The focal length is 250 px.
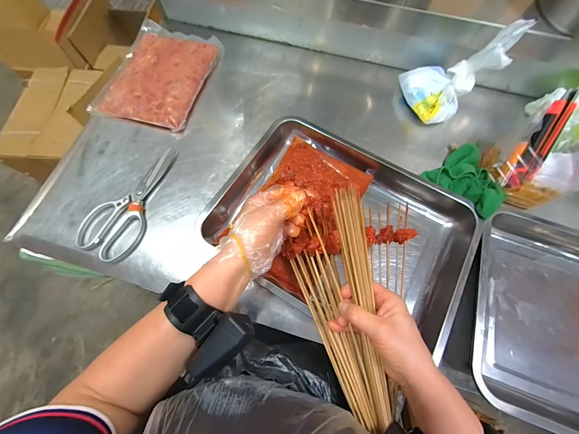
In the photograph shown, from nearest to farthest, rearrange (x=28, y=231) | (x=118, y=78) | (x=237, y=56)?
(x=28, y=231) → (x=118, y=78) → (x=237, y=56)

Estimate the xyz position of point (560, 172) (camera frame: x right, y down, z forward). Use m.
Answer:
(0.487, -0.079, 0.448)

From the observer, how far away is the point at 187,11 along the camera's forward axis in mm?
618

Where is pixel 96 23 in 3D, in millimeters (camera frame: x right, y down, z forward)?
(-979, -981, 1267)

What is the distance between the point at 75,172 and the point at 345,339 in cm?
55.3

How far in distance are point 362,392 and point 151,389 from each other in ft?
0.760

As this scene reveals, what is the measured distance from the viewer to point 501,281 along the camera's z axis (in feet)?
1.360

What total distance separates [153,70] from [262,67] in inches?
9.16

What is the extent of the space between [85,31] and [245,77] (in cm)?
123.3

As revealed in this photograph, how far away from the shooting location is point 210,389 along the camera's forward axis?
22.8 centimetres

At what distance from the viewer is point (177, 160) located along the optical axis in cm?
48.4

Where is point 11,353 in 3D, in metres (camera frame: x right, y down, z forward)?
(-1.101, 0.541, 0.986)

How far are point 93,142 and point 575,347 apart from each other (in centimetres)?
92.6

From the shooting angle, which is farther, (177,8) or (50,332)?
(50,332)

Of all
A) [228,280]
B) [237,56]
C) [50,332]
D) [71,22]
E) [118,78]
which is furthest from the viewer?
[71,22]

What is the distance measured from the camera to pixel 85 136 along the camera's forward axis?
0.501 meters

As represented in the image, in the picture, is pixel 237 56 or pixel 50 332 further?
pixel 50 332

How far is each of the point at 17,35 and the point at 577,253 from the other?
2.255 meters

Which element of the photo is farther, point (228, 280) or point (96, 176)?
point (96, 176)

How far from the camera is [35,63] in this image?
1.310m

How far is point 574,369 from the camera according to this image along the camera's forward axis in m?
0.381

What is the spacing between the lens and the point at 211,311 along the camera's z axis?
262 millimetres

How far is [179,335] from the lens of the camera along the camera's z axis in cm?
25.3
